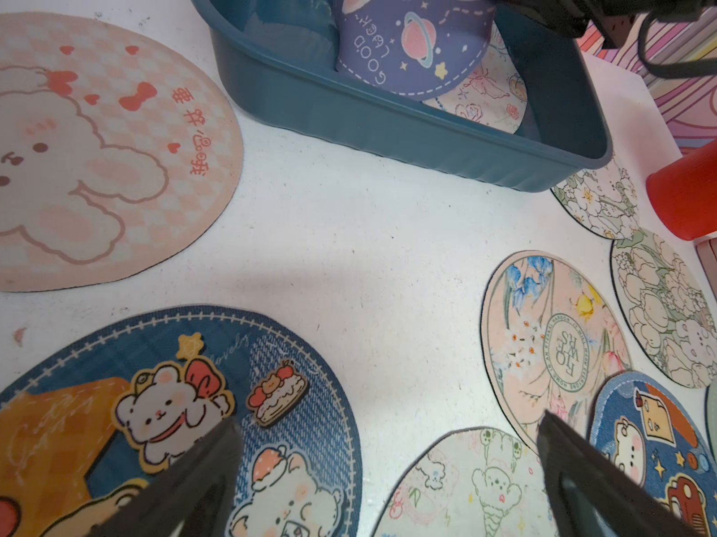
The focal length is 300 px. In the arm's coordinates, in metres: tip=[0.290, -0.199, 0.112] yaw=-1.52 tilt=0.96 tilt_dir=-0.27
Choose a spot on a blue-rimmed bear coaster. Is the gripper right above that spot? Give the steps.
Blue-rimmed bear coaster: at (108, 411)
Where the gripper would land: (317, 422)
Offset right in the image ~ -0.101 m
Offset up in the image ~ 0.007 m
Image right, in the arm's axes = (cos(yaw), sin(yaw)) = (cos(-1.52), sin(-1.52)) = (0.051, -0.999)
Image up, in the arm's axes = (-sin(yaw), cos(yaw)) = (0.999, 0.051)
Move = offset right * image right + offset up * image up = -0.101 * (0.051, -0.999) + 0.007 * (0.999, 0.051) = (0.002, 0.101) m
New position = tip + move = (0.290, -0.199) + (0.002, 0.101) = (0.292, -0.098) m
Length of the move = sqrt(0.002**2 + 0.101**2) = 0.101 m
Lined up (within 0.02 m)? 0.101 >= 0.02, so no
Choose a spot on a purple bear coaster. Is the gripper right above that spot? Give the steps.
Purple bear coaster: at (412, 45)
Where the gripper would land: (317, 422)
Offset right in the image ~ 0.048 m
Offset up in the image ~ 0.281 m
Image right, in the arm's axes = (cos(yaw), sin(yaw)) = (cos(-1.52), sin(-1.52)) = (0.051, -0.999)
Image up, in the arm's axes = (-sin(yaw), cos(yaw)) = (0.999, 0.051)
Move = offset right * image right + offset up * image up = 0.048 * (0.051, -0.999) + 0.281 * (0.999, 0.051) = (0.283, -0.034) m
New position = tip + move = (0.290, -0.199) + (0.283, -0.034) = (0.573, -0.233) m
Length of the move = sqrt(0.283**2 + (-0.034)**2) = 0.285 m
Lined up (within 0.02 m)? 0.285 >= 0.02, so no
